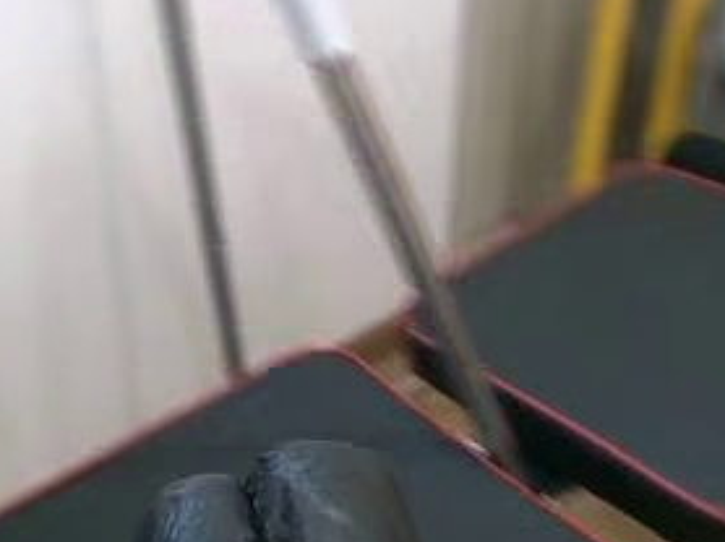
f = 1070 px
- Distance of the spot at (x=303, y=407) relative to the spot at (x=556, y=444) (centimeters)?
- 14.6 cm.
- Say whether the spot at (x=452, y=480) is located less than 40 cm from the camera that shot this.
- No.
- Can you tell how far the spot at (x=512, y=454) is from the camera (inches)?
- 23.9 in.
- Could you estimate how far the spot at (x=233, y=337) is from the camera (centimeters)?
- 93.4 cm.
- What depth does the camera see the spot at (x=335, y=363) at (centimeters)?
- 67.1 cm.
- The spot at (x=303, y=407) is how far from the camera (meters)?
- 0.634 m.
